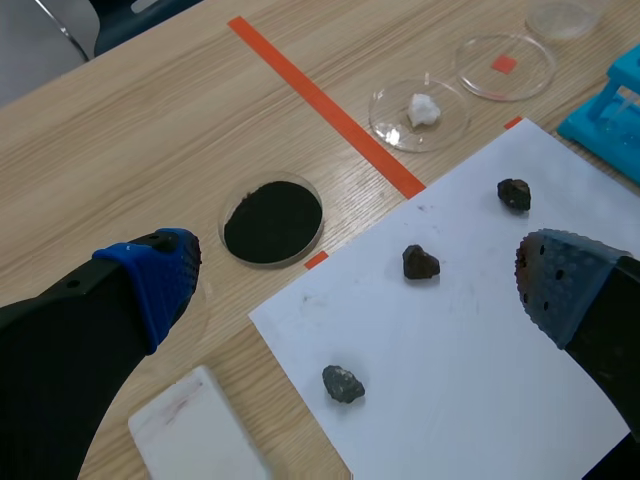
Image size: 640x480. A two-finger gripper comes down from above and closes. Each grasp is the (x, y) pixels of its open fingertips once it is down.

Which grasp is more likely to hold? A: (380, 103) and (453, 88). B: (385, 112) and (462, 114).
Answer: B

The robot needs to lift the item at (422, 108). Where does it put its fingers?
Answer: [[396, 111], [451, 116]]

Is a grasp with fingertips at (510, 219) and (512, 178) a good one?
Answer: Yes

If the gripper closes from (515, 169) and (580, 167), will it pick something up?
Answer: No

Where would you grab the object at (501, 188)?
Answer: [[482, 186], [543, 213]]

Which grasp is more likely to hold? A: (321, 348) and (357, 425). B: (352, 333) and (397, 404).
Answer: A

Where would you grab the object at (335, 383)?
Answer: [[314, 399], [370, 368]]

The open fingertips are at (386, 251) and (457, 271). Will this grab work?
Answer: Yes

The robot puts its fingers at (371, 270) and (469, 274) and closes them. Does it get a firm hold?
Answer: Yes

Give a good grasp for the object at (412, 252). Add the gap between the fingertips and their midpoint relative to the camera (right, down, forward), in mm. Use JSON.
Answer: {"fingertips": [[387, 258], [453, 275]], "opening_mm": 50, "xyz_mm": [73, 15, 297]}

